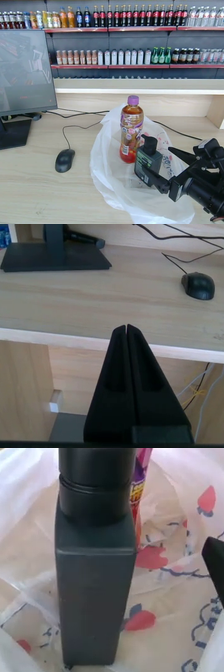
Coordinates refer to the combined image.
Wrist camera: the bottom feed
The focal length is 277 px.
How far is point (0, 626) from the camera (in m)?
0.19
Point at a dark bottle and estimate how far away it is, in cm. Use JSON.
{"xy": [94, 609], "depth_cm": 12.7}
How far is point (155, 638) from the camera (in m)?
0.19
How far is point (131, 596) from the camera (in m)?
0.21
